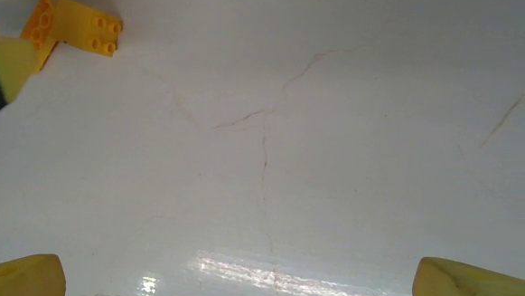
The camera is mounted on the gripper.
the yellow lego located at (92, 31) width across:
3.0 centimetres
